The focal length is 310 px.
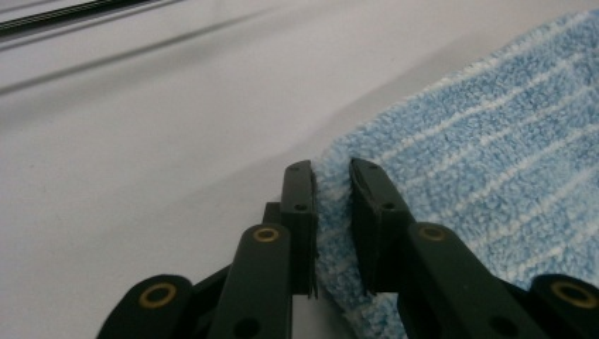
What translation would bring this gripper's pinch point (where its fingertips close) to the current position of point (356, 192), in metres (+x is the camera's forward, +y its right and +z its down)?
(-0.027, 0.006, 0.000)

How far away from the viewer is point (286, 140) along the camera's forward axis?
121 millimetres

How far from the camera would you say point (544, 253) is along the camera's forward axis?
0.097m

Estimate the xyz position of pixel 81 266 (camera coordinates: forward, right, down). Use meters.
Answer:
(0.090, -0.064, 0.029)

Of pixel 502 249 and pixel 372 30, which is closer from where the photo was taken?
pixel 502 249

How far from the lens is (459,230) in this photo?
9.6 centimetres

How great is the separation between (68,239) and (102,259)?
12mm

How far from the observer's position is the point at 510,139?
0.363ft

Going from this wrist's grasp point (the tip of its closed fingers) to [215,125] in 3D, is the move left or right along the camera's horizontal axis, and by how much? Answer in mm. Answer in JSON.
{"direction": "left", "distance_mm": 43}

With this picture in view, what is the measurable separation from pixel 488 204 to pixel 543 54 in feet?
0.225

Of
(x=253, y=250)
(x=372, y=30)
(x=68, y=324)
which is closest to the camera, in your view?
(x=253, y=250)

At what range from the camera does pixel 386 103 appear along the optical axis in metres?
0.139

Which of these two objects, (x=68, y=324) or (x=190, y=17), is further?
(x=190, y=17)

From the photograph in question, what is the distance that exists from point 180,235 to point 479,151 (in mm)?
105

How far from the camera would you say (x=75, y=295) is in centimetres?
8.7

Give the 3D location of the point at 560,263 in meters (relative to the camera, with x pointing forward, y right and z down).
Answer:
(0.097, 0.084, 0.030)

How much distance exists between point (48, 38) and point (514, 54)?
183 millimetres

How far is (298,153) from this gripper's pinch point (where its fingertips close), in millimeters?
18

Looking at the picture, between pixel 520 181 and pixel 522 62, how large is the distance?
0.050 m

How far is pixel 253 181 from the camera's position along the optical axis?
0.112 meters

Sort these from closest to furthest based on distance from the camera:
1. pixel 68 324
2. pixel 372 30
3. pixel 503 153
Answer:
pixel 68 324 → pixel 503 153 → pixel 372 30

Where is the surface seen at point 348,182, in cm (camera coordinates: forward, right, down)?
(9.4, 1.5, 0.4)

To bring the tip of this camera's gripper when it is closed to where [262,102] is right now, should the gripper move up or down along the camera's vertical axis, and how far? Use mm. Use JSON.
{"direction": "up", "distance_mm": 34}

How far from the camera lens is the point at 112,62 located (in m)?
0.120

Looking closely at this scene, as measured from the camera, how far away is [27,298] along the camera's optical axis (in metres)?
0.084
